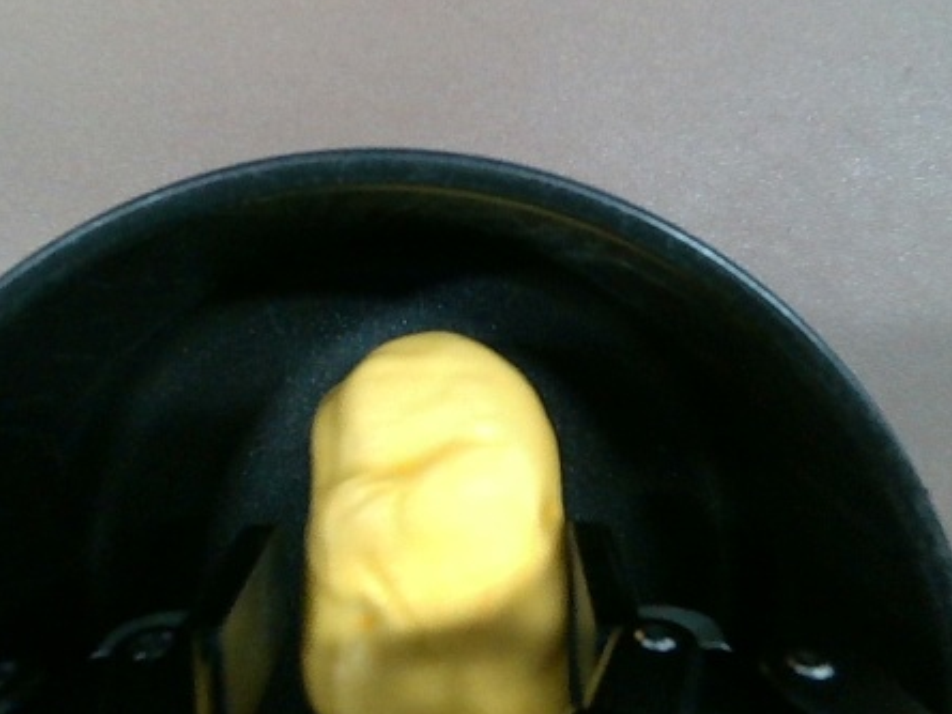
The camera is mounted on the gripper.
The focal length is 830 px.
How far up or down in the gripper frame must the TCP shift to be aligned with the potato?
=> Up by 2.4cm
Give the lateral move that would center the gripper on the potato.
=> Right by 0.3cm
